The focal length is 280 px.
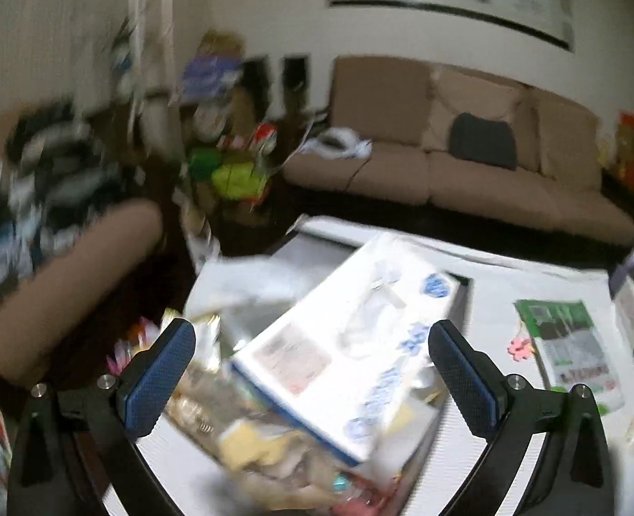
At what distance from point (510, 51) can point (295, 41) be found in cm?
142.1

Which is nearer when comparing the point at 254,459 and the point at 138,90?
the point at 254,459

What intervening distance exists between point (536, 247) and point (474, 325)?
2.830 feet

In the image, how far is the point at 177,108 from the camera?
0.970 metres

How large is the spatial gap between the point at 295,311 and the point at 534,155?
5.440 ft

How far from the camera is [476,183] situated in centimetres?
97.6

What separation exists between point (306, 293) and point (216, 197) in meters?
1.374

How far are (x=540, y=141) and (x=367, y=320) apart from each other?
1.631 m

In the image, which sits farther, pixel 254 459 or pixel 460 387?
pixel 254 459

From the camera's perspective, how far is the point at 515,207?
89.5cm

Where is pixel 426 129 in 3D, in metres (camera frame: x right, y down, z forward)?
(0.586, -0.672, 1.303)

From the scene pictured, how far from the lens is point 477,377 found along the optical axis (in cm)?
7.3

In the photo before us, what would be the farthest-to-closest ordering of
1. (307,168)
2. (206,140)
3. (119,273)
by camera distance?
(206,140)
(307,168)
(119,273)

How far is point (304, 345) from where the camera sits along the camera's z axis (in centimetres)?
23.2

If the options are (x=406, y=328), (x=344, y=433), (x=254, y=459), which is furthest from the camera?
(x=406, y=328)

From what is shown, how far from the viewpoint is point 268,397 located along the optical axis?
0.195 metres

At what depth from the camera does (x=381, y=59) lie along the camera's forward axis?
128.2 cm

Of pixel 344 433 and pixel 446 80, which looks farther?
pixel 446 80

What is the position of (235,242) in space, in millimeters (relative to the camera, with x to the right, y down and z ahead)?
(-414, -79, 1396)

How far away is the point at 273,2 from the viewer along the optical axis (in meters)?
1.293

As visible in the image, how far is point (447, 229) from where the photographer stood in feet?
3.415

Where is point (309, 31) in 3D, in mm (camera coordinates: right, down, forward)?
(-38, -1445, 1378)

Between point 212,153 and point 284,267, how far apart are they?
1.391m
